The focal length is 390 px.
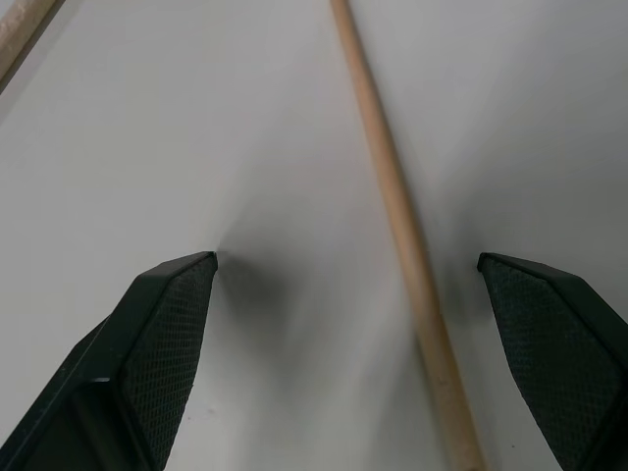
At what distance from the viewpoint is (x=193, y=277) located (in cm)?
8.4

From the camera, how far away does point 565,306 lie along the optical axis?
0.221 ft

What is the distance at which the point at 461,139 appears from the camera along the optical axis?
0.338 ft

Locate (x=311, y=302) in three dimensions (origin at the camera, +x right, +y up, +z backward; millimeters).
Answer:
(0, -17, -99)

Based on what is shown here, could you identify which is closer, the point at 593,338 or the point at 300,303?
the point at 593,338

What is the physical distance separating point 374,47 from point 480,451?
0.107 meters

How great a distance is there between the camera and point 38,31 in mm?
135

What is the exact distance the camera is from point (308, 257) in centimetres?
10.2

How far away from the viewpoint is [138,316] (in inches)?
2.51

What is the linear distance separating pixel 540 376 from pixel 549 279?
19mm

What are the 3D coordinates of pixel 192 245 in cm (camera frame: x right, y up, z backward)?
(-3.3, -0.2, -10.6)

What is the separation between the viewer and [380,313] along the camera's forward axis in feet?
0.316

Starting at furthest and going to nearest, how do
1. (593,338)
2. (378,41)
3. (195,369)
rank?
(378,41), (195,369), (593,338)

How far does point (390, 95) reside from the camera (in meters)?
0.107

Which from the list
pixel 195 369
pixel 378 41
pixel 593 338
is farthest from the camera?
pixel 378 41

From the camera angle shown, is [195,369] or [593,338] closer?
[593,338]

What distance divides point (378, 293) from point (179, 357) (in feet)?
0.159

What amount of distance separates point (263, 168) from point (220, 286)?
0.034m

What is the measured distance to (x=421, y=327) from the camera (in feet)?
0.306

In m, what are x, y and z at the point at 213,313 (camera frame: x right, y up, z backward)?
(-0.026, -0.020, -0.101)
